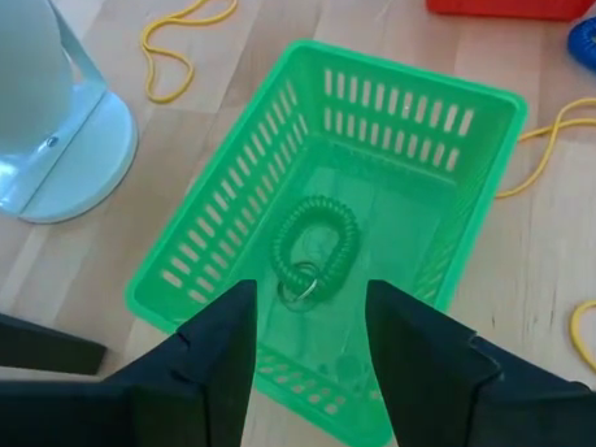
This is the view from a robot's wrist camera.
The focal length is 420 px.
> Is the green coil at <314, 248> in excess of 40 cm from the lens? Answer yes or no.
no
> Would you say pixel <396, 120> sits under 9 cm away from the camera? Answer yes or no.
no
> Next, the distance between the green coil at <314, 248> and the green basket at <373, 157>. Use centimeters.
6.4 cm
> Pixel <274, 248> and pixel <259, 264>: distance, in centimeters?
1.2 cm
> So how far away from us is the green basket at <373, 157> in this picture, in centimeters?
24.1 cm
